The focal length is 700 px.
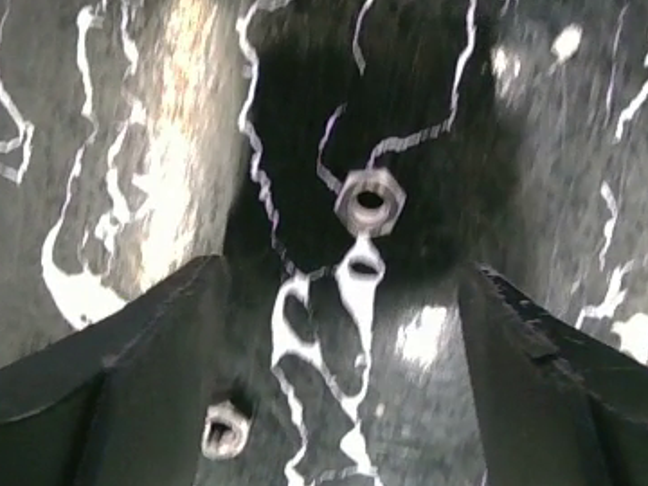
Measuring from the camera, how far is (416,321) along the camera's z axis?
16.5 centimetres

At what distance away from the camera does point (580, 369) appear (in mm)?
90

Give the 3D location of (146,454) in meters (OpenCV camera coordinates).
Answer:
(-0.025, 0.029, 0.100)

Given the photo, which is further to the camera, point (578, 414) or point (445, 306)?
point (445, 306)

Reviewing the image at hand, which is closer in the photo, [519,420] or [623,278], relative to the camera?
[519,420]

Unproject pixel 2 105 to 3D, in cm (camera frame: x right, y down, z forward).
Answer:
(-7.0, -3.0, 15.2)

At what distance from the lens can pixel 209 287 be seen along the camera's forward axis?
14.0 cm

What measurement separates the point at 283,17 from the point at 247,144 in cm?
2.8

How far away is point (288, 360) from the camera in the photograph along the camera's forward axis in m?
0.171

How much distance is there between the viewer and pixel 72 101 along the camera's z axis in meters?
0.151

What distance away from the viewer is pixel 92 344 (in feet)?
0.324

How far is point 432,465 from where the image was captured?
17.9cm

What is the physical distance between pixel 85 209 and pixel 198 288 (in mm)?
47

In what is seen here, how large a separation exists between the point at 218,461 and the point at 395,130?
9.5cm

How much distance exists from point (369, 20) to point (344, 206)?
40mm

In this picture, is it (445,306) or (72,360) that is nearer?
(72,360)

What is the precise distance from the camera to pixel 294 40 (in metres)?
0.144

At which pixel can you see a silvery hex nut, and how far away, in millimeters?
(369, 198), 155 millimeters
